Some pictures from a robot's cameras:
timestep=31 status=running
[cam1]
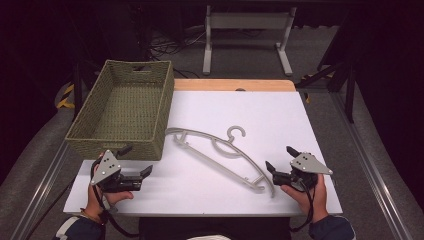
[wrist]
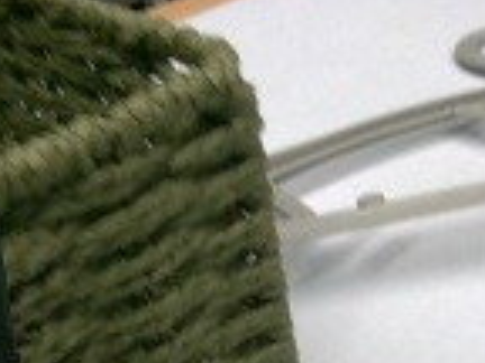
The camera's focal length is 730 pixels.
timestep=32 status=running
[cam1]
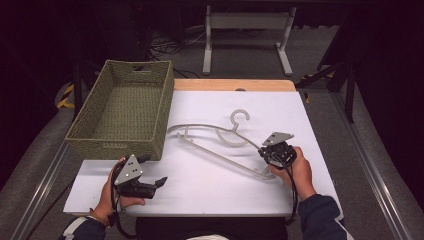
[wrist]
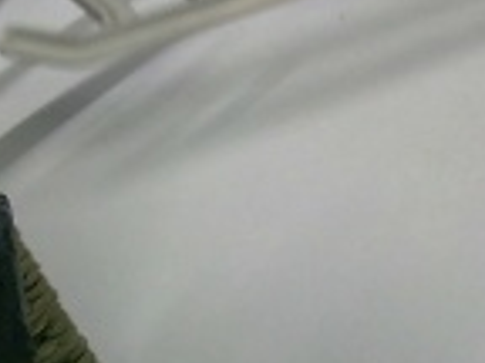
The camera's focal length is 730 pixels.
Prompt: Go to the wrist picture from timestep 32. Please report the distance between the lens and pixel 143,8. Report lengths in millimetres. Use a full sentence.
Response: Measured from the camera, pixel 143,8 is 293 millimetres away.

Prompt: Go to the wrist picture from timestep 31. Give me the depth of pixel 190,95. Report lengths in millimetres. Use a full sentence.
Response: The distance between the lens and pixel 190,95 is 126 millimetres.

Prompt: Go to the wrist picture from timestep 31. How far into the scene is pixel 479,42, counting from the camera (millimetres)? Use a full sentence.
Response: In camera coordinates, pixel 479,42 has a depth of 419 millimetres.

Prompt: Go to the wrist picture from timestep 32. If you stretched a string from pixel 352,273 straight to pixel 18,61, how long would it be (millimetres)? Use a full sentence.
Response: distance from pixel 352,273 to pixel 18,61 is roughly 161 millimetres

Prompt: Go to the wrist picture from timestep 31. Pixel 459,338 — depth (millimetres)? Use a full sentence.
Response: Pixel 459,338 appears at a camera distance of 226 millimetres.

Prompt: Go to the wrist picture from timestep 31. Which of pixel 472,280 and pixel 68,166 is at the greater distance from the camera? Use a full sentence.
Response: Between pixel 472,280 and pixel 68,166, the object deeper in the scene is pixel 472,280.

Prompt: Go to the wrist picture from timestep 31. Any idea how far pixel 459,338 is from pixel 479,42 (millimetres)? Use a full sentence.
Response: A string stretched from pixel 459,338 to pixel 479,42 would measure 242 millimetres.

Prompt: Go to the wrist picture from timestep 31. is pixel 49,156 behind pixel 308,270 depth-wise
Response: no

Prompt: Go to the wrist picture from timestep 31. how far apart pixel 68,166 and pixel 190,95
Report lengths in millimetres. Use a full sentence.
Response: The Euclidean distance from pixel 68,166 to pixel 190,95 measures 24 millimetres.

